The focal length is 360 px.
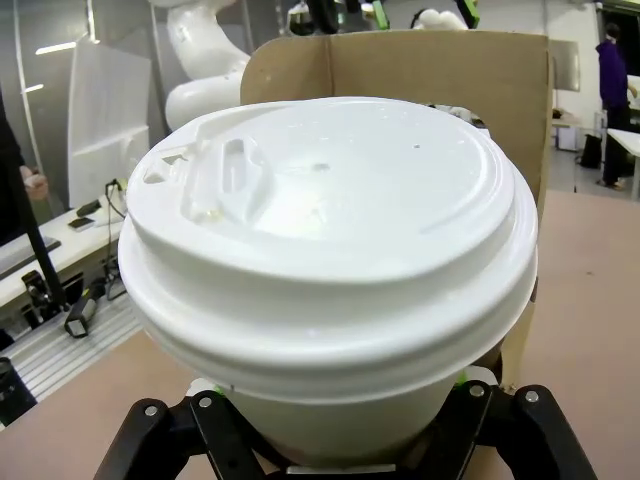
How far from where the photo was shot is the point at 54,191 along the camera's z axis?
2.081 meters

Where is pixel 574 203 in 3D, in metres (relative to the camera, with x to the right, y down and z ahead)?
(0.441, -0.077, 0.520)

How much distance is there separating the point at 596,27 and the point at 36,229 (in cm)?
637.3

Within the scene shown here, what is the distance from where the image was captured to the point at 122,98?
2.825ft

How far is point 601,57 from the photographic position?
2.579 meters

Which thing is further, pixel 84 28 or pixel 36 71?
pixel 84 28

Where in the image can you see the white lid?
[325,216]

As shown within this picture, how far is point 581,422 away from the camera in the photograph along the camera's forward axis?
0.182 meters

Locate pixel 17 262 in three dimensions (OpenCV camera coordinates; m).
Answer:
(-0.771, 0.037, 0.699)

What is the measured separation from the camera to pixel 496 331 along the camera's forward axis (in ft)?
0.202

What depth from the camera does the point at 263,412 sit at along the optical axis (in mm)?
76

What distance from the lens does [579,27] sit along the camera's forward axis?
3.684 m

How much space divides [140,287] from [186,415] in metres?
0.049

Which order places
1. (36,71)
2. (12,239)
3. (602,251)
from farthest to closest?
(36,71), (12,239), (602,251)

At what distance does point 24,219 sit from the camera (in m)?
0.432

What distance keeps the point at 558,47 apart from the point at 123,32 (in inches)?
220.24

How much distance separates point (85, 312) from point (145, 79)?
0.839m

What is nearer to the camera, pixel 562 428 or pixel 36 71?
pixel 562 428
